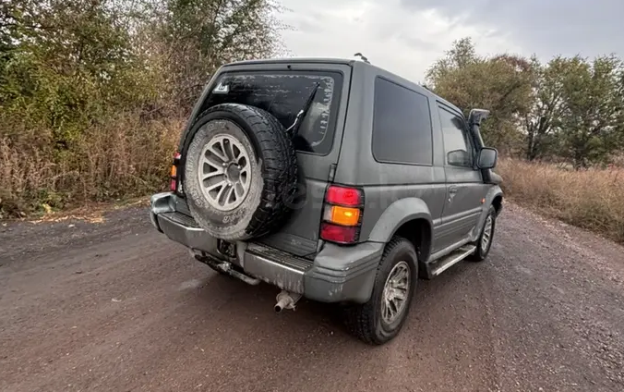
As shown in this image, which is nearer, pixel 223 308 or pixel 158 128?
pixel 223 308

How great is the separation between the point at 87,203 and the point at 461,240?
4.96 metres

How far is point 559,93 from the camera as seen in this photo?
60.1 ft

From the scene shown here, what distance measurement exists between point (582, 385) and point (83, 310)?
344 cm

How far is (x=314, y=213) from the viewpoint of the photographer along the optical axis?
1.96 m

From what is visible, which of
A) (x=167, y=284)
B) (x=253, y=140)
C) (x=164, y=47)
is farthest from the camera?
(x=164, y=47)

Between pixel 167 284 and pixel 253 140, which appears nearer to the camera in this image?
pixel 253 140

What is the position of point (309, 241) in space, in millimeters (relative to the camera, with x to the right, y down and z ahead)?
(-12, 271, 1984)

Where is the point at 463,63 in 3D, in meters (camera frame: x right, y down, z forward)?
(10.75, -9.38, 23.20)

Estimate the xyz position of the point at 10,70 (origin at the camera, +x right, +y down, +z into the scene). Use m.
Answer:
(-4.31, -1.79, 4.85)

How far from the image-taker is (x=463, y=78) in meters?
18.6

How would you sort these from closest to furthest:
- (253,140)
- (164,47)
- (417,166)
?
(253,140)
(417,166)
(164,47)

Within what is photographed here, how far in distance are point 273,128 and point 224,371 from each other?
144cm

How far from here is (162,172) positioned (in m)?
6.19

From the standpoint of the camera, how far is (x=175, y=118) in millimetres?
7635

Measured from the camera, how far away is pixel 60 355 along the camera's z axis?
78.4 inches

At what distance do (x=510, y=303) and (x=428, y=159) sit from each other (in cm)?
176

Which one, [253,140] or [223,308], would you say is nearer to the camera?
[253,140]

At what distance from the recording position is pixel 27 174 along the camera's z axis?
4487 millimetres

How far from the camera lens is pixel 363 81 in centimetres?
200

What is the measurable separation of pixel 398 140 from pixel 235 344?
5.69 ft

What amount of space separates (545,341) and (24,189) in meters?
6.00

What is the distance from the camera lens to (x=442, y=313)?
9.35 ft
